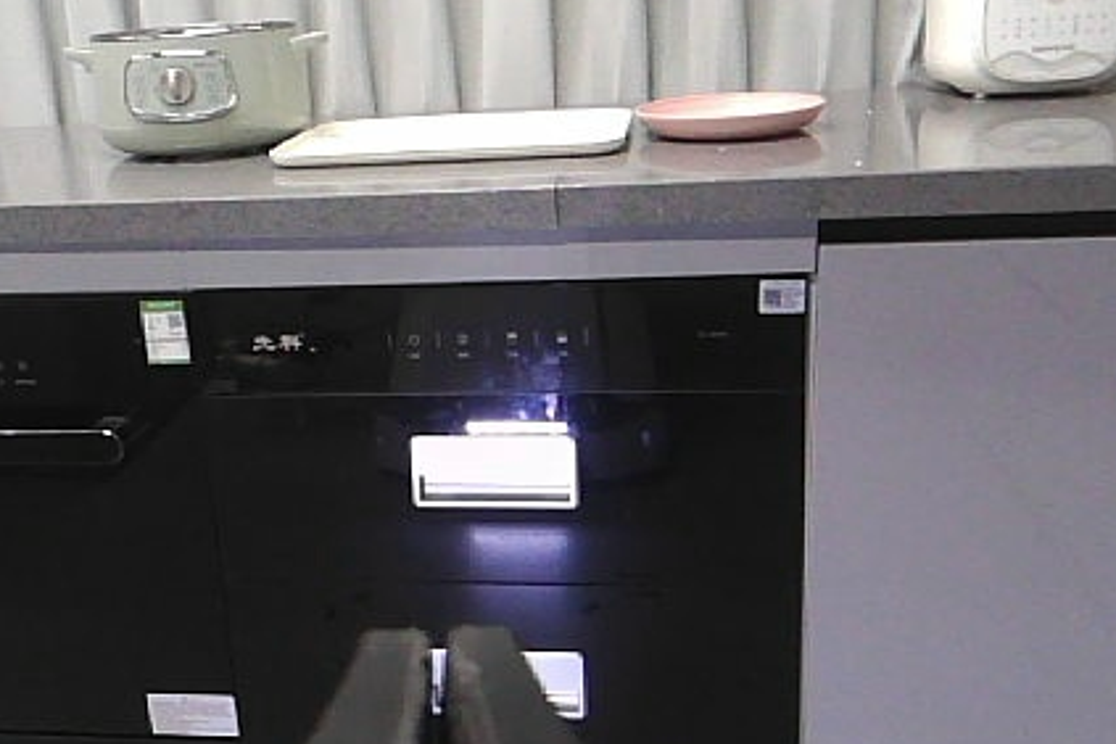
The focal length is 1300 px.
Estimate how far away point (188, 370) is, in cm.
130.1
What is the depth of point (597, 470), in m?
1.27
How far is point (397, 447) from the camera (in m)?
1.29
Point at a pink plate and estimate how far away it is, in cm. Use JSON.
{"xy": [700, 117], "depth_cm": 132.3}
